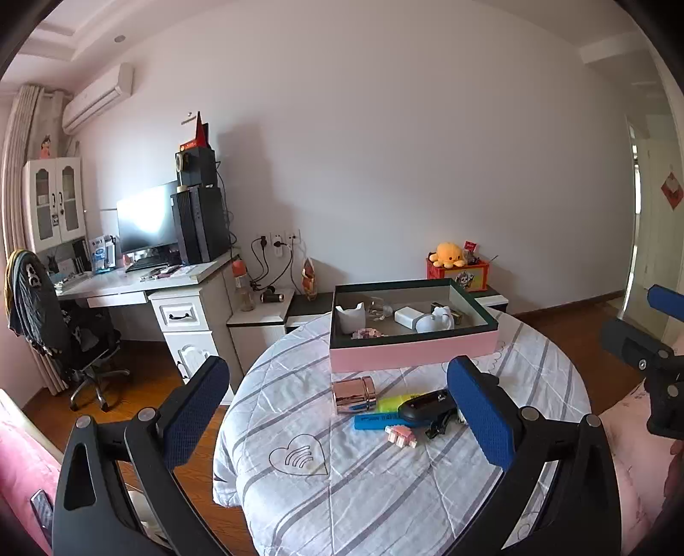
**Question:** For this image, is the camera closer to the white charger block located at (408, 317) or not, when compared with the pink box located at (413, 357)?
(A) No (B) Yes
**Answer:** A

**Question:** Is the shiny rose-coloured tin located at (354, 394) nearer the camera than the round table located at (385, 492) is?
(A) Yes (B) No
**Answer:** B

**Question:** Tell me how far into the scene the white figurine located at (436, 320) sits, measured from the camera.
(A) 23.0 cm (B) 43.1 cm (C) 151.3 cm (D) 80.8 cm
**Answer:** B

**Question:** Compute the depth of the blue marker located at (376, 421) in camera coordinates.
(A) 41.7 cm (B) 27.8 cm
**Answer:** B

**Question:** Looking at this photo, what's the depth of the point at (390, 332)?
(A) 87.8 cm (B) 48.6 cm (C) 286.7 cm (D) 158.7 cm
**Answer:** B

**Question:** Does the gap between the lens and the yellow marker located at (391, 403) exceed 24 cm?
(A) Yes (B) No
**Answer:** A

